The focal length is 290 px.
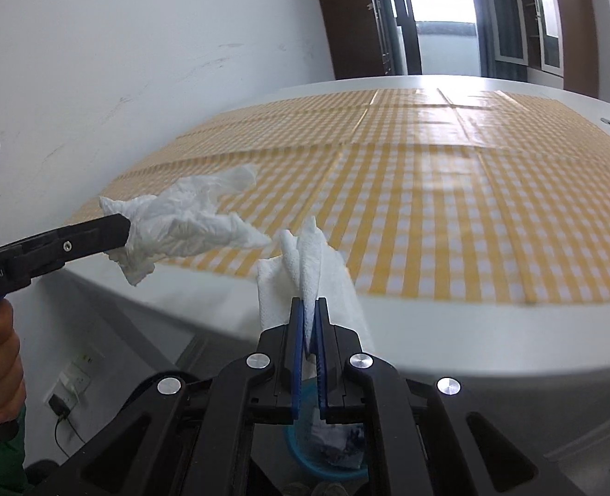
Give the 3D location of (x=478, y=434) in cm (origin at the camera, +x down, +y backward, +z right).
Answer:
(4.9, -5.1, 4.5)

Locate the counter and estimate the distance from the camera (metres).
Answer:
[516,362], 0.120 metres

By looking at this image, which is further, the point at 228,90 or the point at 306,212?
the point at 228,90

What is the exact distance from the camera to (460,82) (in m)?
0.754

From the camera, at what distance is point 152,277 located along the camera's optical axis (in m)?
0.252

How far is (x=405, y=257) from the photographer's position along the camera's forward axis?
0.205 meters

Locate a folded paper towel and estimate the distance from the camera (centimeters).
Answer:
(308,269), 13.2 centimeters

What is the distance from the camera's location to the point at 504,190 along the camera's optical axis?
0.242 m

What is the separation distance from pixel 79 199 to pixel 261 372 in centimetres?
74.8

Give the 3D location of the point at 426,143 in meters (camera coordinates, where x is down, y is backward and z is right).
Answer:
(-0.149, -0.362, 0.175)

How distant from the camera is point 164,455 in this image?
0.047 m

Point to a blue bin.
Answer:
(308, 454)

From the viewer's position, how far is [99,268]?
291 mm

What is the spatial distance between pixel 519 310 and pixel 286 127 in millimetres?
540

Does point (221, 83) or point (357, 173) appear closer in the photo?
point (357, 173)

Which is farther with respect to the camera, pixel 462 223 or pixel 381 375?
pixel 462 223

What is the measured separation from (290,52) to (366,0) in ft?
3.118

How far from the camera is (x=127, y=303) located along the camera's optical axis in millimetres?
240

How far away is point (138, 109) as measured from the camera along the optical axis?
2.174ft

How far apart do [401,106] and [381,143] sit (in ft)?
0.802
